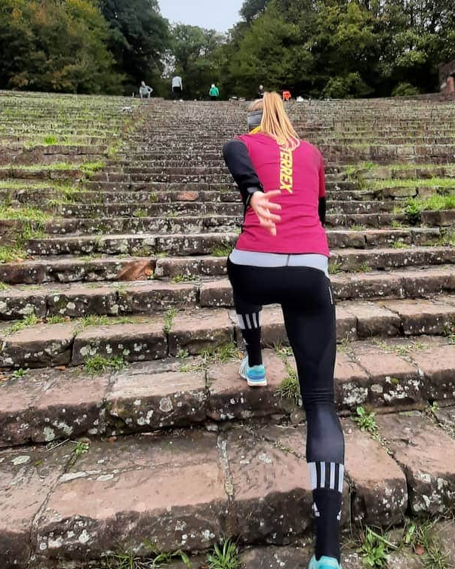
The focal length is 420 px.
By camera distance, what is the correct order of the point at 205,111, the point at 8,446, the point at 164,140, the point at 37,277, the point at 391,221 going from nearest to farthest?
the point at 8,446, the point at 37,277, the point at 391,221, the point at 164,140, the point at 205,111

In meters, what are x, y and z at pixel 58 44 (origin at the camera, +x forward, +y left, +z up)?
(22.86, 9.73, 13.80)

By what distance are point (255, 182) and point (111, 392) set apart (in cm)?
127

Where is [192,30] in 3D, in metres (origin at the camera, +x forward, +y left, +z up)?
(37.21, 3.55, 24.62)

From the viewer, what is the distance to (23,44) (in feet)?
72.9

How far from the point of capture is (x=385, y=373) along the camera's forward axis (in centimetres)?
226

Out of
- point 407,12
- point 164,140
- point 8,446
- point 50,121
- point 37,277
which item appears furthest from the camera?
point 407,12

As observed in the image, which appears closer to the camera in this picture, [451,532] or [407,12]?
[451,532]

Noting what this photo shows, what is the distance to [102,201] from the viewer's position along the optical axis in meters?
4.98

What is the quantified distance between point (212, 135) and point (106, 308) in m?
6.79

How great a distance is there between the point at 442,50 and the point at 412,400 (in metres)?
24.4

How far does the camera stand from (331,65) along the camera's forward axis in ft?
73.4

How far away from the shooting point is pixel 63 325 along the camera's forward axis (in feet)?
9.39

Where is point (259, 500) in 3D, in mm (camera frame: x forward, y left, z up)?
(1767, -134, -769)

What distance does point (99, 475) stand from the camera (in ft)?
6.44

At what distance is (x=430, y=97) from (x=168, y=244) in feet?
63.1

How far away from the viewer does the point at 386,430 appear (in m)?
2.13

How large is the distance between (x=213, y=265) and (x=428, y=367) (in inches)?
72.4

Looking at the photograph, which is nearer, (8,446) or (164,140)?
(8,446)

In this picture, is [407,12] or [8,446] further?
[407,12]

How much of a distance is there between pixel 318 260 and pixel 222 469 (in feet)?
3.12

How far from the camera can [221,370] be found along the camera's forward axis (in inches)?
95.5

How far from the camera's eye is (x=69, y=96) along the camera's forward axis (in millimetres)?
15731
